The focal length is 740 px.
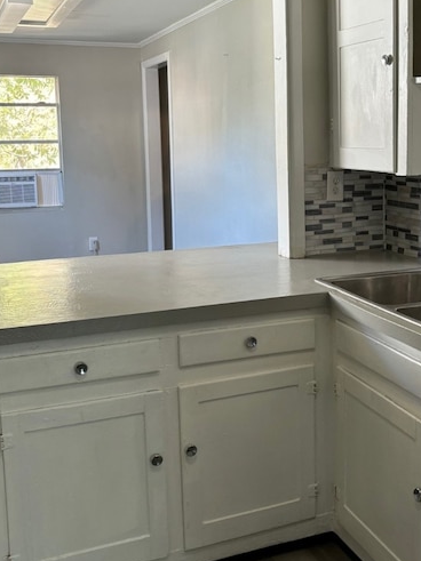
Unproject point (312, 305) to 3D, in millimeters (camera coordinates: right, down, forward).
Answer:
(320, 78, 2300)

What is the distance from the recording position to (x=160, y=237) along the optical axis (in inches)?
282

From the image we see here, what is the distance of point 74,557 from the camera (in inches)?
86.5

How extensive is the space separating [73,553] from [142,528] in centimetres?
20

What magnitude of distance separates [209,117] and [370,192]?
2406 millimetres

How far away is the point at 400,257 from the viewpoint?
2.76 meters

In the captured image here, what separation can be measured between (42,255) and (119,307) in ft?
16.7

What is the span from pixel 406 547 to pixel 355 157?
4.29 ft

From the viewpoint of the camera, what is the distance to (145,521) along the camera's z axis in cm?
225

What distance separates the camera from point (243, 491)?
2342 millimetres

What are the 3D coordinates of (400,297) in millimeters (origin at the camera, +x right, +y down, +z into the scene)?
(650, 59, 2491)

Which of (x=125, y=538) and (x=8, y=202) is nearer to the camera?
(x=125, y=538)

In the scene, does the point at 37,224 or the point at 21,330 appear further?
the point at 37,224

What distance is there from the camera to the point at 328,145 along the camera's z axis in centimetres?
279

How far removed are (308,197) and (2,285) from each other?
45.2 inches

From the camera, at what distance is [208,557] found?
2354mm

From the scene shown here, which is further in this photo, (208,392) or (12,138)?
(12,138)

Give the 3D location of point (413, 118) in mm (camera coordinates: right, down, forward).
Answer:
(646, -517, 2290)

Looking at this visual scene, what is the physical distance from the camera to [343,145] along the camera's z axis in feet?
8.77

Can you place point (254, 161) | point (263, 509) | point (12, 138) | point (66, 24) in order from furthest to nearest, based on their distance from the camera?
1. point (12, 138)
2. point (66, 24)
3. point (254, 161)
4. point (263, 509)

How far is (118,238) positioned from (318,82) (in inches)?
186

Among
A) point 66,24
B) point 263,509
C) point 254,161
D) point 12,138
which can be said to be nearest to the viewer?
point 263,509

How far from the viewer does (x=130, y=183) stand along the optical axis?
284 inches
